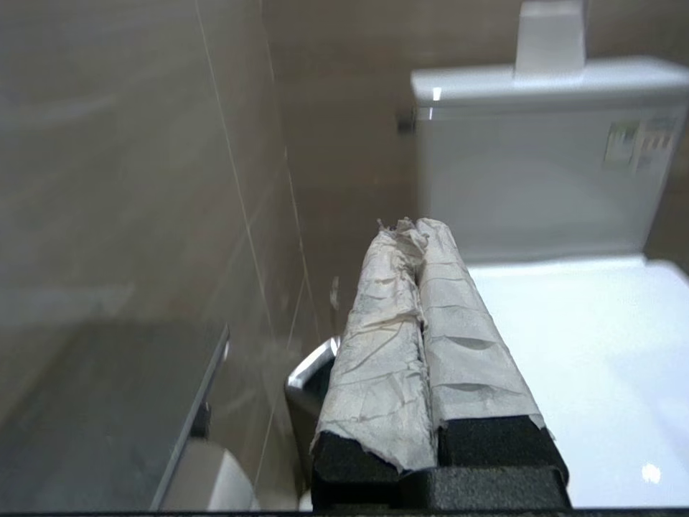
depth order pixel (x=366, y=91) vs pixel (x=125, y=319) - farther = Pixel (x=366, y=91)
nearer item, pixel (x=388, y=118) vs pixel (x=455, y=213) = Pixel (x=455, y=213)
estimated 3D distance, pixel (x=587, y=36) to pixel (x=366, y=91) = 45.6 centimetres
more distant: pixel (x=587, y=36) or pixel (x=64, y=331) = Pixel (x=587, y=36)
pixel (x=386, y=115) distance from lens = 102.4 centimetres
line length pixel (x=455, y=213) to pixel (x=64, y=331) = 63.7 centimetres
